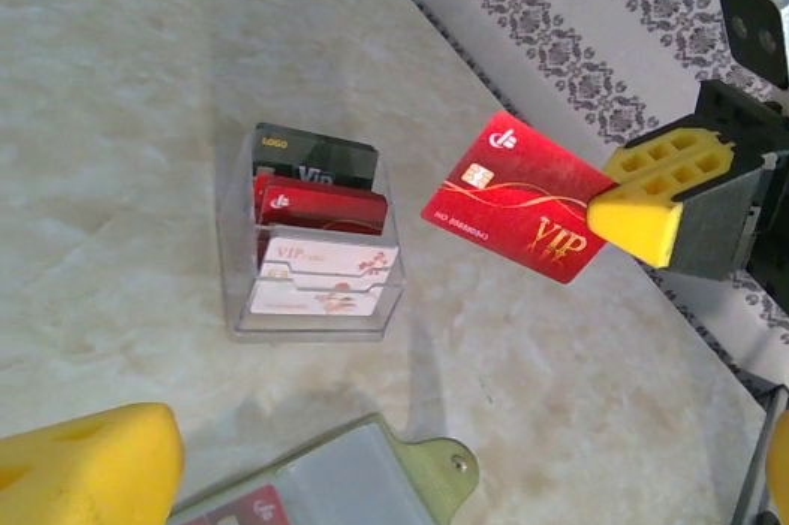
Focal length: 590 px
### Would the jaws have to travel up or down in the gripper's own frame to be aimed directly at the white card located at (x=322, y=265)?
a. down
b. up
a

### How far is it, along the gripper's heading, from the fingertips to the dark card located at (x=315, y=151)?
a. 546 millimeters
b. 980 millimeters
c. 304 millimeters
c

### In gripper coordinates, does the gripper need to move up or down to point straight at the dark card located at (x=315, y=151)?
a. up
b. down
b

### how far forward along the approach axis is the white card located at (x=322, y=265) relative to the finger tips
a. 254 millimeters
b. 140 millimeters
a

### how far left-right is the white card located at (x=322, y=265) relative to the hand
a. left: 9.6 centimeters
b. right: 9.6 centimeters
a

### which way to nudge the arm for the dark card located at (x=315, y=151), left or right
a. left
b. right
a

